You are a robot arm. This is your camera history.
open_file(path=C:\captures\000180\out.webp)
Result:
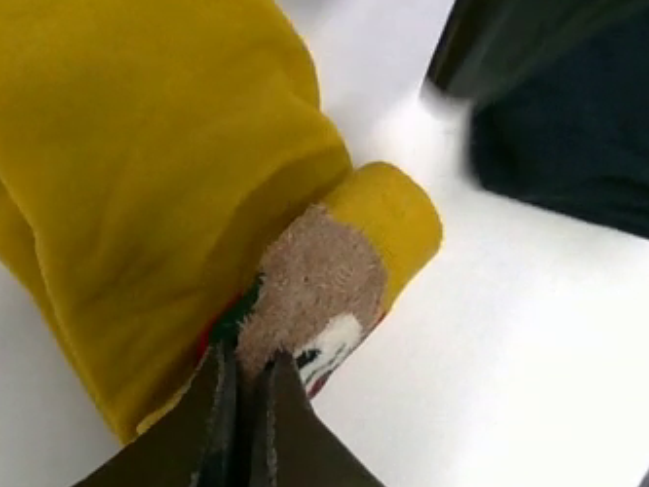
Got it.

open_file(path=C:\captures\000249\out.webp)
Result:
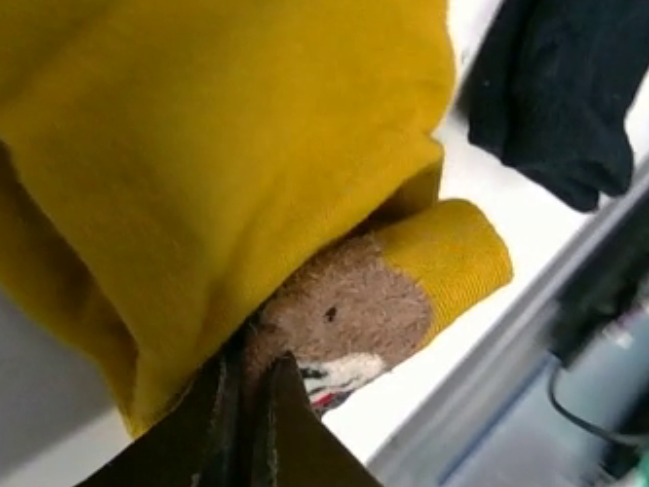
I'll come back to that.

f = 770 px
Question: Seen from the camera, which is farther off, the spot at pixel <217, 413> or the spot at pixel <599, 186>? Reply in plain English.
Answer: Probably the spot at pixel <599, 186>.

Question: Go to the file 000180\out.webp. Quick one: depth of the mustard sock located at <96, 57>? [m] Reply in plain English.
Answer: The camera is 0.149 m from the mustard sock located at <96, 57>.

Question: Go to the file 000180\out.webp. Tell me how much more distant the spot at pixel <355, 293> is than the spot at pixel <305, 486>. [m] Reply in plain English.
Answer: Looks like 0.073 m.

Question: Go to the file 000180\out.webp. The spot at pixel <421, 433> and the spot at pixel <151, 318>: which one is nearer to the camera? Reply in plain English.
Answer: The spot at pixel <151, 318> is in front.

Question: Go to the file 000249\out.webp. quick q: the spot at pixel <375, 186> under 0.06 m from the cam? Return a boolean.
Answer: False

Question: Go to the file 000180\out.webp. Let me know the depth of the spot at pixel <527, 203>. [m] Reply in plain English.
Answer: That's 0.216 m.

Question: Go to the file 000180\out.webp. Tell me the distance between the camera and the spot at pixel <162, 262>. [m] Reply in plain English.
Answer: Approximately 0.153 m.

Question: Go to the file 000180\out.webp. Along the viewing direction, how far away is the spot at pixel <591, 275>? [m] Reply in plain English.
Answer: Estimated at 0.241 m.

